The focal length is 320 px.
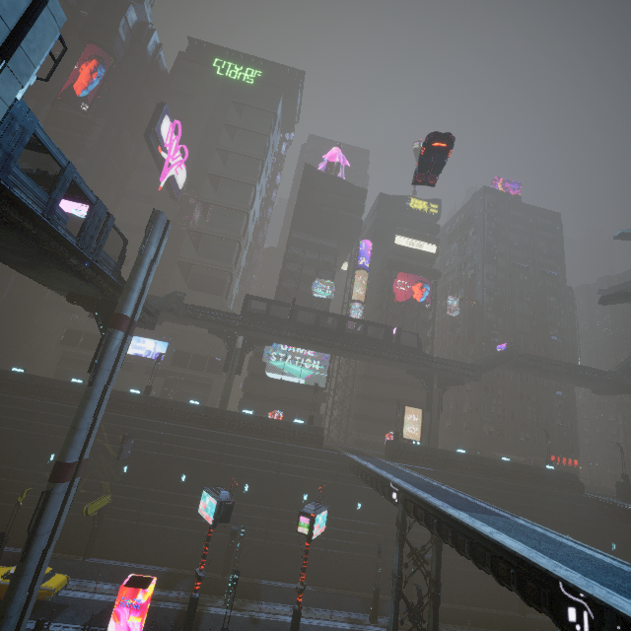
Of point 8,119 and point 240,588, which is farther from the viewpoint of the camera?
point 240,588

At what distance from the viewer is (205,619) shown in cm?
2277

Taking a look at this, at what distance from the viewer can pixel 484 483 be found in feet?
115

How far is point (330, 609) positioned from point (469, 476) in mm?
19215

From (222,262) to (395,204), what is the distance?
106ft

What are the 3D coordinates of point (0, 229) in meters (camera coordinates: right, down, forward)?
(-13.21, -3.62, 13.23)

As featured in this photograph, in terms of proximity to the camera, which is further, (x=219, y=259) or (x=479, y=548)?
(x=219, y=259)

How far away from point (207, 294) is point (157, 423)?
80.5ft

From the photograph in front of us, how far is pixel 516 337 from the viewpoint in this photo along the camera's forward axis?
52.4 meters

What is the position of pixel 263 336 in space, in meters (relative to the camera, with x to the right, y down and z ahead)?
(-6.33, 2.59, 38.56)

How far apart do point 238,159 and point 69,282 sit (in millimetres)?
49435

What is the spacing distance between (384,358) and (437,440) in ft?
39.2

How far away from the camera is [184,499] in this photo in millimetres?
30172

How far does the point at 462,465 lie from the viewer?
35.9 meters

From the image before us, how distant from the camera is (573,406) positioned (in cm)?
5209

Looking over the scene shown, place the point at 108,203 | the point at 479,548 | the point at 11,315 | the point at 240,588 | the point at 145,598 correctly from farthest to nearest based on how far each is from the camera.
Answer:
the point at 108,203 → the point at 11,315 → the point at 240,588 → the point at 145,598 → the point at 479,548

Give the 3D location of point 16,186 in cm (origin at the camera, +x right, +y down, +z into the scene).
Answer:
(-1179, -507, 1243)

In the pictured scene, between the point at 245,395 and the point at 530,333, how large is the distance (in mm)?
47395

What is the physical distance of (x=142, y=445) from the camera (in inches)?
1214

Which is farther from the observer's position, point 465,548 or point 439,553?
point 439,553

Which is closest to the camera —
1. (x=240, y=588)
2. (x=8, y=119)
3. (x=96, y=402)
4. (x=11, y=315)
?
(x=8, y=119)

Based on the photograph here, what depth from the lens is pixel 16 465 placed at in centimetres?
2897

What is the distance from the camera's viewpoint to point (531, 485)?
119 feet
